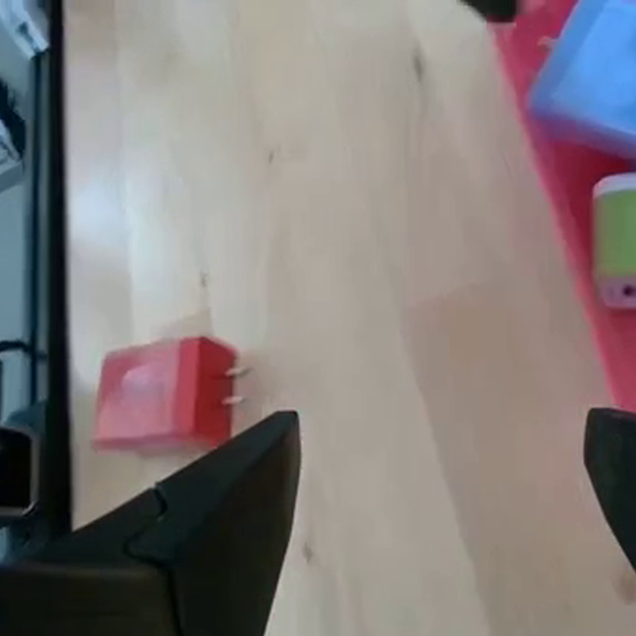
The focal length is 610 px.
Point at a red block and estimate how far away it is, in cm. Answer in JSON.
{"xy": [165, 390], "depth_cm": 26.4}
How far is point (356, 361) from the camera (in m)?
0.264
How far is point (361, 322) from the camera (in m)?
0.270
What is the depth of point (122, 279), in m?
0.335
